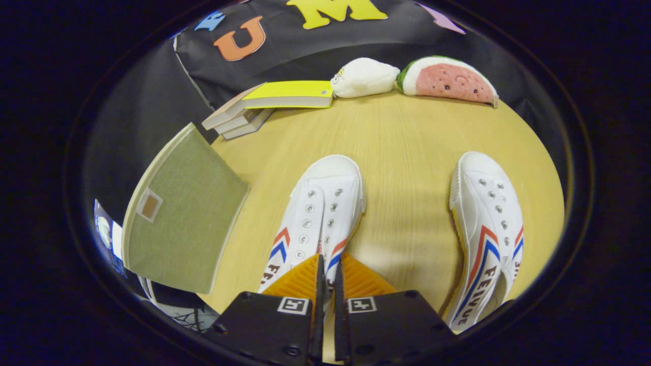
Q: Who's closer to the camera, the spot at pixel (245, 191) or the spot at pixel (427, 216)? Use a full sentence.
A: Between the spot at pixel (245, 191) and the spot at pixel (427, 216), the one closer to the camera is the spot at pixel (427, 216).
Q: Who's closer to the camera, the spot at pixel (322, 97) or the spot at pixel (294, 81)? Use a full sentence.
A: Between the spot at pixel (322, 97) and the spot at pixel (294, 81), the one closer to the camera is the spot at pixel (322, 97).
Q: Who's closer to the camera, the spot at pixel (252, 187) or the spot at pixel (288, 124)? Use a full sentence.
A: Between the spot at pixel (252, 187) and the spot at pixel (288, 124), the one closer to the camera is the spot at pixel (252, 187).
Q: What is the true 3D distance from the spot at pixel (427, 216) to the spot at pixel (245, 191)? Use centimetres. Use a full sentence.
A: The actual distance between the spot at pixel (427, 216) and the spot at pixel (245, 191) is close to 26.8 cm.
